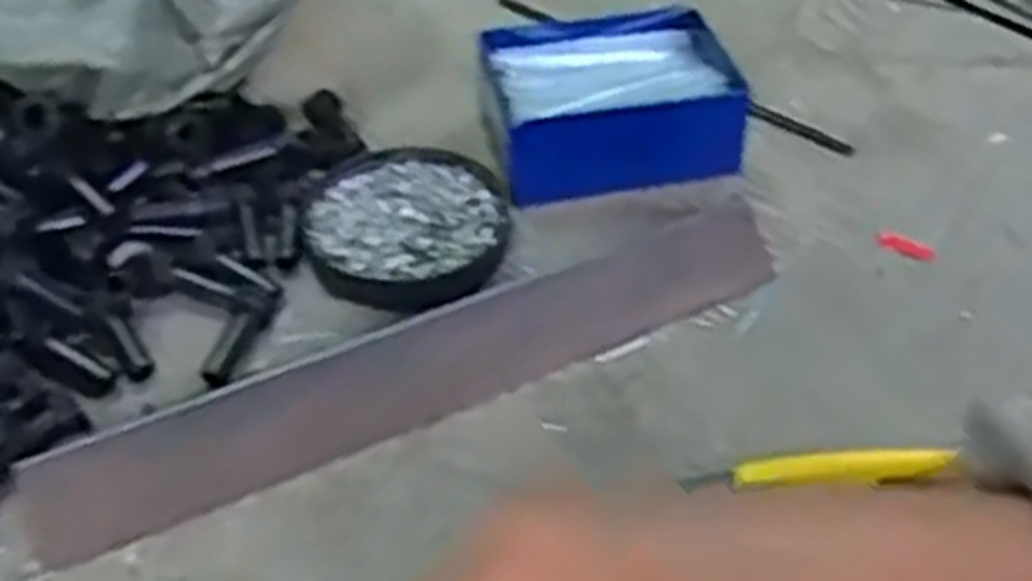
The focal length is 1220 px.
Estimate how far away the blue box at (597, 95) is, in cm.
55.2
